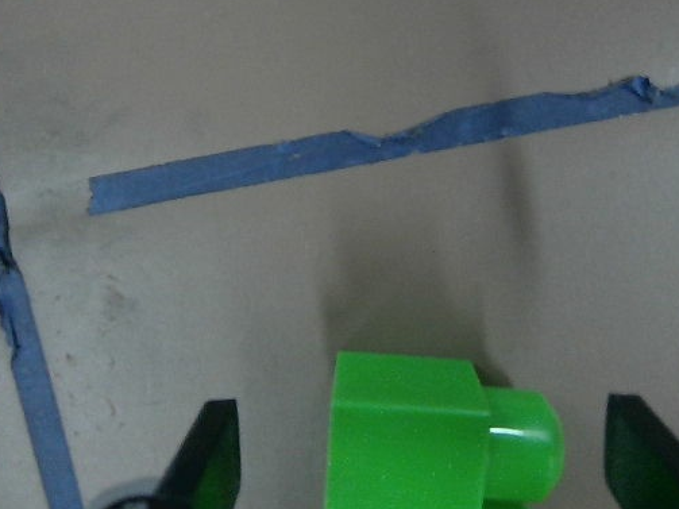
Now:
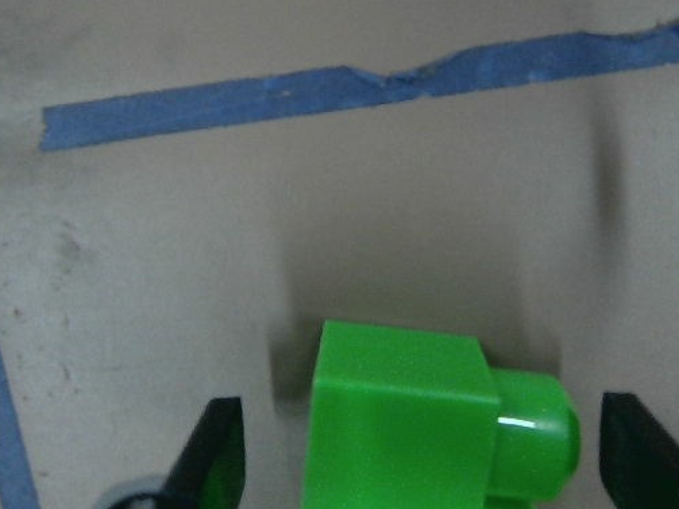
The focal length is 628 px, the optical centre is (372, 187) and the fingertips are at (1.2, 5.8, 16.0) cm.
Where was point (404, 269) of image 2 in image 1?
[403, 303]
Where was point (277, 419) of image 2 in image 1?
[299, 440]
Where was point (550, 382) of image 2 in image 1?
[535, 396]
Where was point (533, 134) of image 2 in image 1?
[509, 181]
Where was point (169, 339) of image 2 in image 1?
[202, 375]
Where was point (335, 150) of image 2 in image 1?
[340, 202]
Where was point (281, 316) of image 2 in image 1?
[298, 350]
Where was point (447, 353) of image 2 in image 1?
[444, 374]
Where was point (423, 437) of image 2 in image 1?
[426, 448]
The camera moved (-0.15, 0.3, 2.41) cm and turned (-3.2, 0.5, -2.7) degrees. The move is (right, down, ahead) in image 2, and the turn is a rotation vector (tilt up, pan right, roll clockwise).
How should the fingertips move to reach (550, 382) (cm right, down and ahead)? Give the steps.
Match in image 1: (535, 396)
Lens distortion: small
With the camera's turn undone = (535, 396) rotated by (3.2, -0.5, 2.7) degrees = (517, 364)
Disparity in x = 517 - 550 = -33 px
Pixels from centre = 517 - 372 = 145 px
Depth = (focal length * move right - pixels from centre * move ahead) / disparity = (628 * (-0.15) - 145 * 2.41) / (-33) = (-94.2 - 349.45) / (-33) = -443.65 / (-33) = 13.4 cm
Right of the camera = (x - centre x) * depth / focal length = (550 - 372) * 13.4 / 628 = 3.8 cm
Down from the camera = (y - centre y) * depth / focal length = (382 - 187) * 13.4 / 628 = 4.2 cm
From the fingertips = (right, down, depth) - fingertips = (3.8, 4.2, 13.4) - (1.2, 5.8, 16.0) = (2.6, -1.6, -2.6) cm
Between the fingers? no
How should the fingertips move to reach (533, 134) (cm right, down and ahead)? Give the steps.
Match in image 1: (509, 181)
Lens distortion: small
With the camera's turn undone = (509, 181) rotated by (3.2, -0.5, 2.7) degrees = (504, 152)
Disparity in x = 504 - 533 = -29 px
Pixels from centre = 504 - 372 = 132 px
Depth = (focal length * move right - pixels from centre * move ahead) / disparity = (628 * (-0.15) - 132 * 2.41) / (-29) = (-94.2 - 318.12) / (-29) = -412.32 / (-29) = 14.2 cm
Right of the camera = (x - centre x) * depth / focal length = (533 - 372) * 14.2 / 628 = 3.6 cm
Down from the camera = (y - centre y) * depth / focal length = (134 - 187) * 14.2 / 628 = -1.2 cm
From the fingertips = (right, down, depth) - fingertips = (3.6, -1.2, 14.2) - (1.2, 5.8, 16.0) = (2.4, -7.0, -1.8) cm
Between the fingers? no
